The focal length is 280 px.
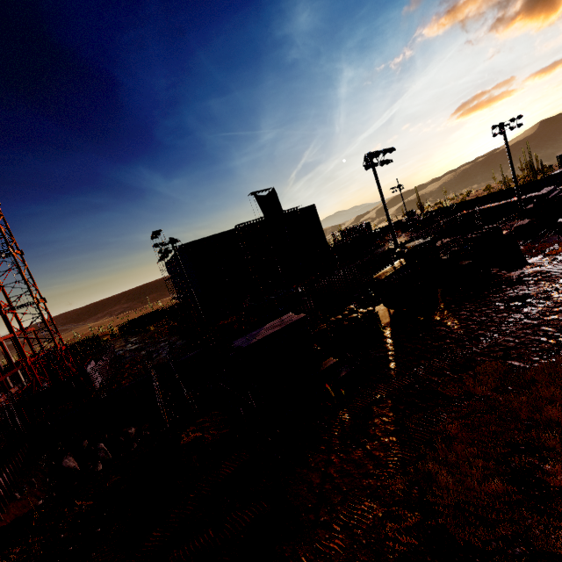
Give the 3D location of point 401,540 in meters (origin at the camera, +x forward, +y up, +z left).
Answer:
(6.35, -5.86, -2.73)

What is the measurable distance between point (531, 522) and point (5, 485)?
26.3 metres

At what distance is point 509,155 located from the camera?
31.4 m

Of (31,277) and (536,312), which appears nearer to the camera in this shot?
(536,312)

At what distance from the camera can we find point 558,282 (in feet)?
50.9

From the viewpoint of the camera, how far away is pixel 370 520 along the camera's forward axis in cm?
702

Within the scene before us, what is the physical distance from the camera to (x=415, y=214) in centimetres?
6319

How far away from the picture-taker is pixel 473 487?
6855 millimetres

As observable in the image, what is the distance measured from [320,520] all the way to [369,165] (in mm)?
20334

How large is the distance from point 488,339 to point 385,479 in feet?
27.8

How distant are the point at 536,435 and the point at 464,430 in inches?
65.8

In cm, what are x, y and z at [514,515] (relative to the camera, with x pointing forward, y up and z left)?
(607, -506, -504)

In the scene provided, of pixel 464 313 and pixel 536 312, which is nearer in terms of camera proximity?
pixel 536 312

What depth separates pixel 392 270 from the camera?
58.3ft

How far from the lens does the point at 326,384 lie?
1200cm

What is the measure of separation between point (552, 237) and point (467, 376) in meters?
21.7

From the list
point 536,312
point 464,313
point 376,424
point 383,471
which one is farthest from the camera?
point 464,313

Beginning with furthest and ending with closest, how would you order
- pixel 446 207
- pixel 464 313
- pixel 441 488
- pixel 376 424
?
pixel 446 207
pixel 464 313
pixel 376 424
pixel 441 488

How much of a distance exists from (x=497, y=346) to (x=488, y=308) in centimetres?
433

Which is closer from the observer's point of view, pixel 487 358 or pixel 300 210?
pixel 487 358

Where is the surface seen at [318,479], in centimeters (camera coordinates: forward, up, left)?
(867, -614, -115)

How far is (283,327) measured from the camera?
49.1 feet

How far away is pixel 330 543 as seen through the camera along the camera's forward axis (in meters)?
6.83
